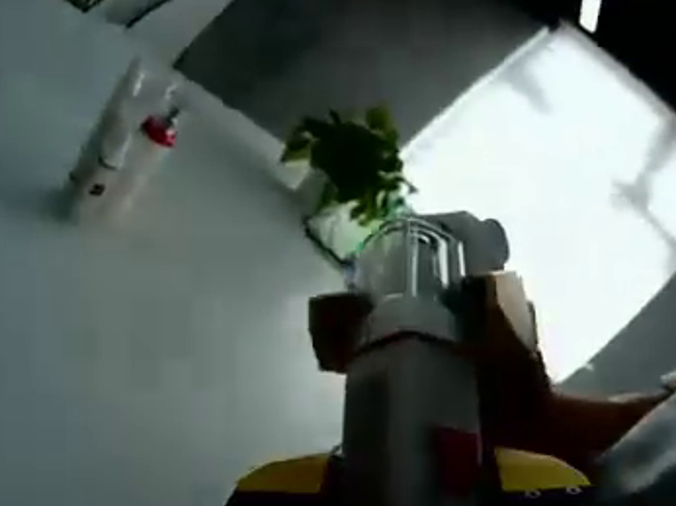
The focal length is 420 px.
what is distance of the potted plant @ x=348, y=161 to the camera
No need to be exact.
~44 in
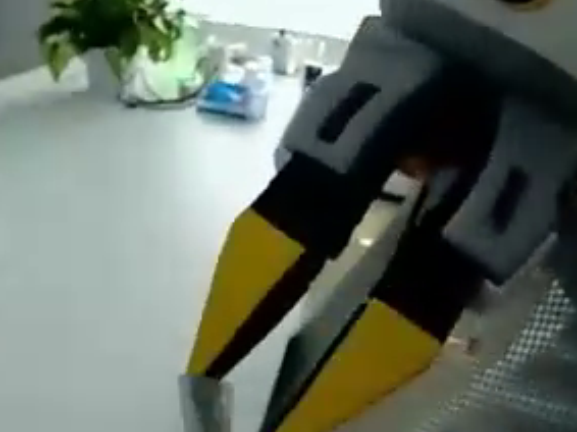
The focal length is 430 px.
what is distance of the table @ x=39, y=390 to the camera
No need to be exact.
~10 in
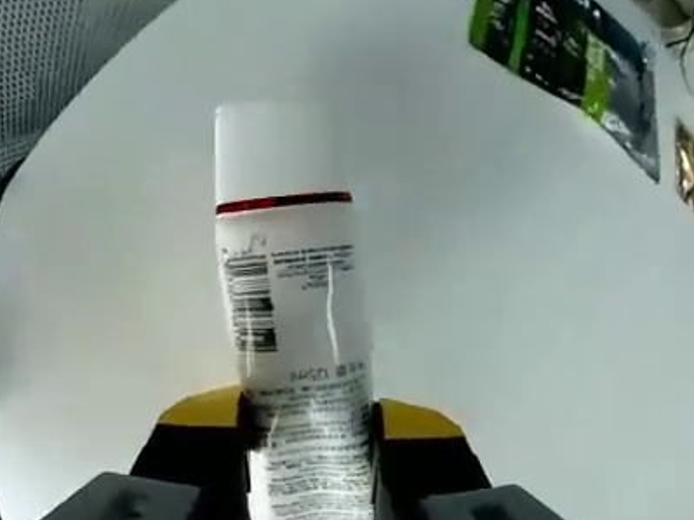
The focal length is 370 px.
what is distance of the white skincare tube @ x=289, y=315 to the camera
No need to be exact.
~4 in
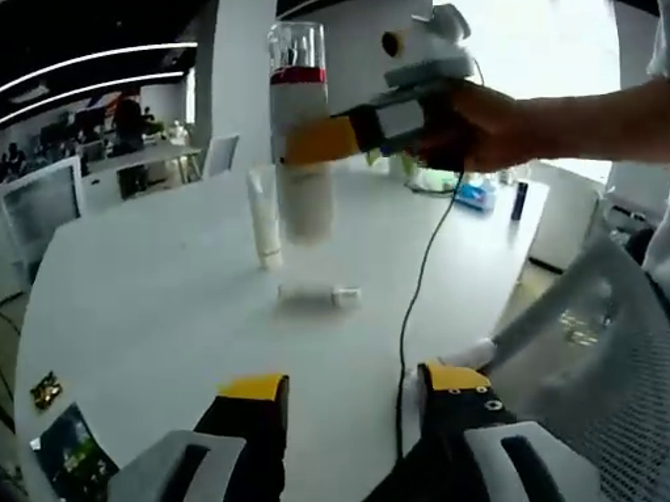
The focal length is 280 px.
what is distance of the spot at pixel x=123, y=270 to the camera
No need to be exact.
~18 in
